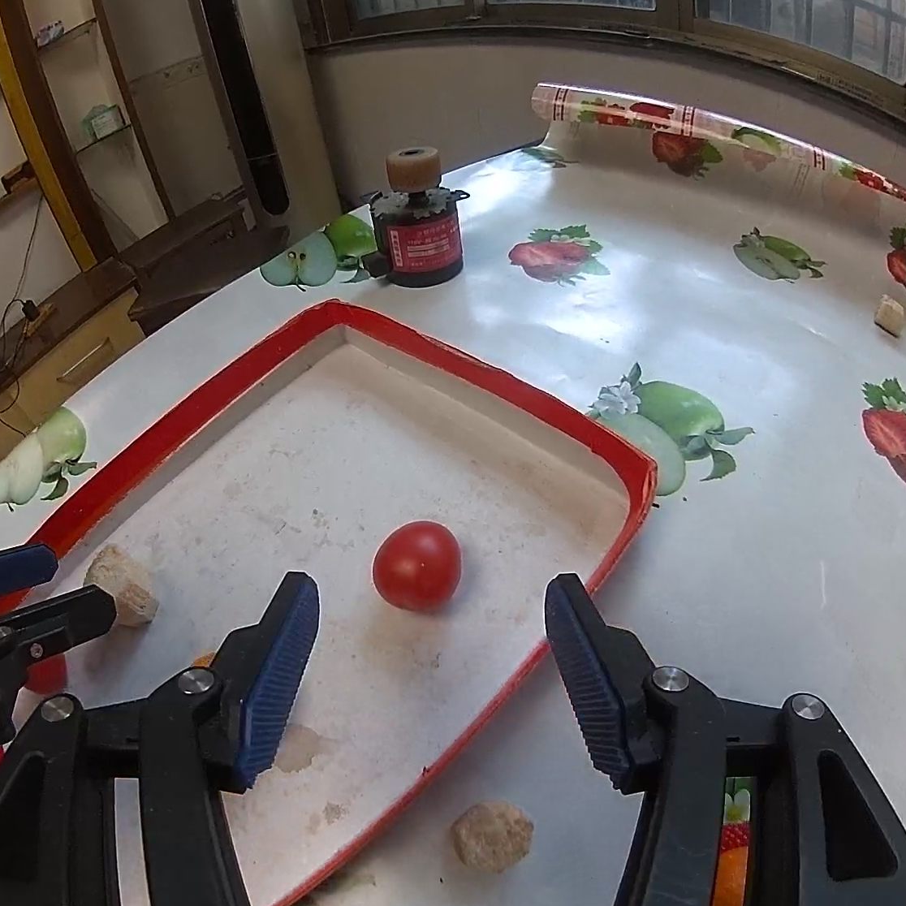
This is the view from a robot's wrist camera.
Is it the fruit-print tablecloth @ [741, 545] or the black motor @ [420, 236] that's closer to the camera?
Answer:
The fruit-print tablecloth
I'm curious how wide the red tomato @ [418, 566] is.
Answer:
3.2 cm
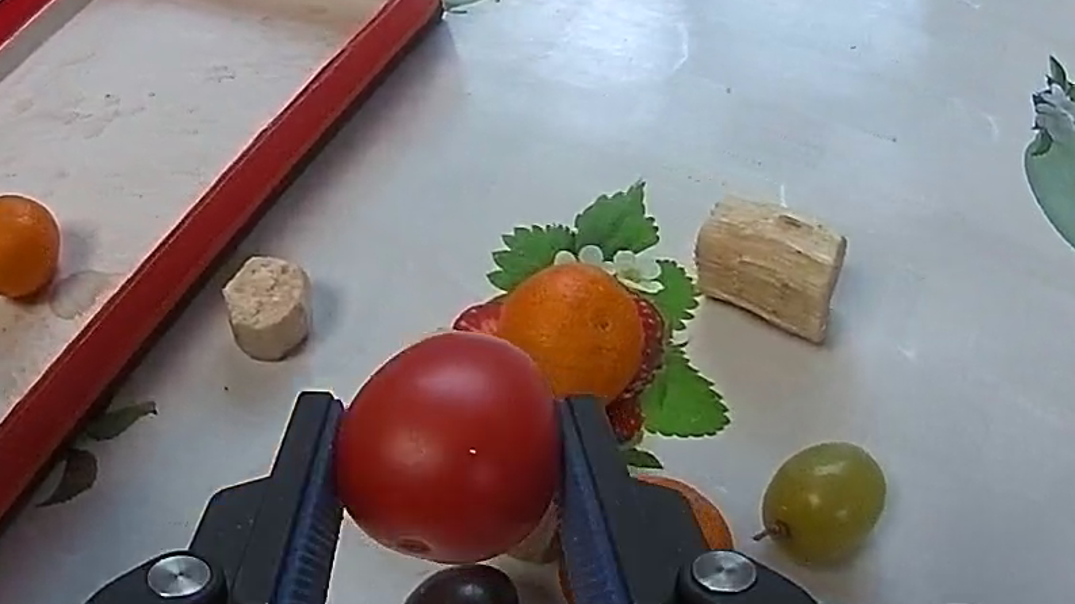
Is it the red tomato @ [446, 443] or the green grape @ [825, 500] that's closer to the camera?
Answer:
The red tomato
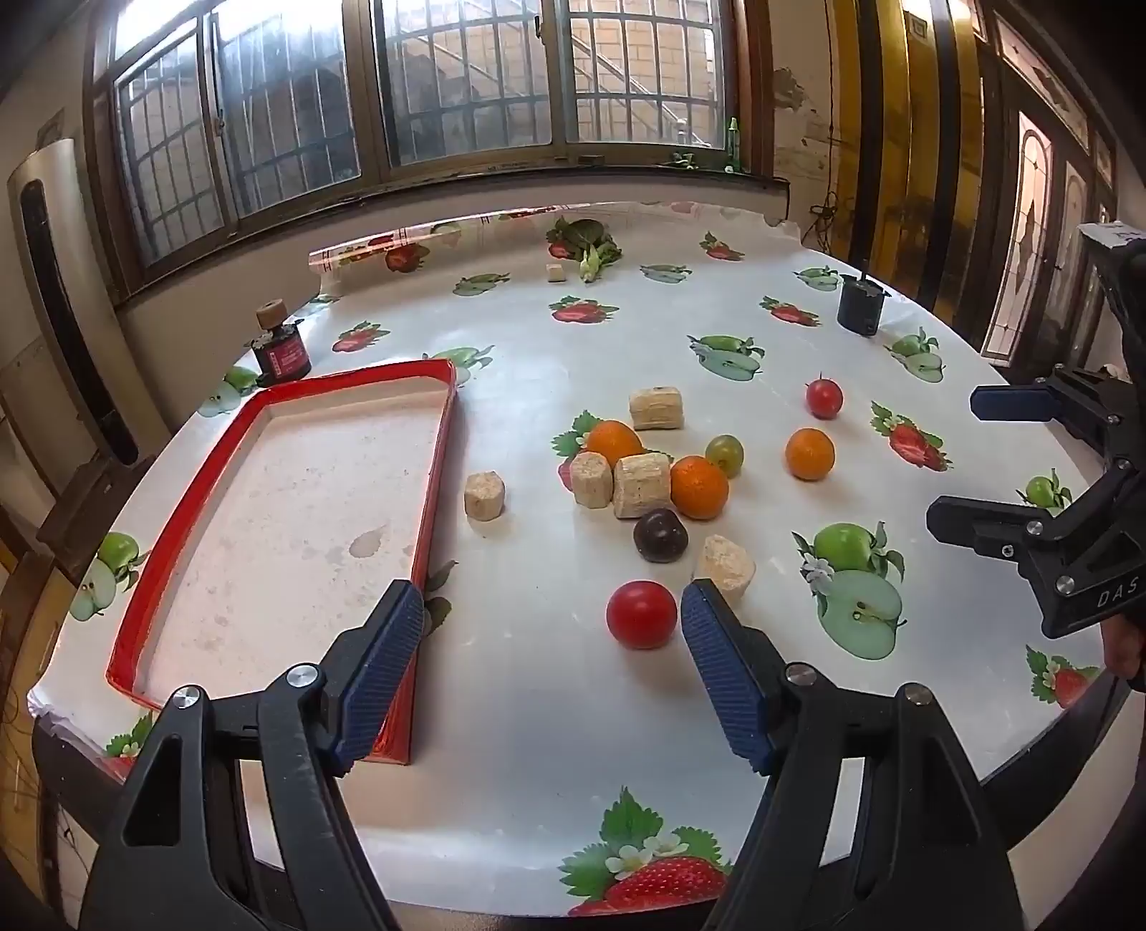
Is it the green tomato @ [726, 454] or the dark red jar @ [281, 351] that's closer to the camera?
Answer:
The green tomato
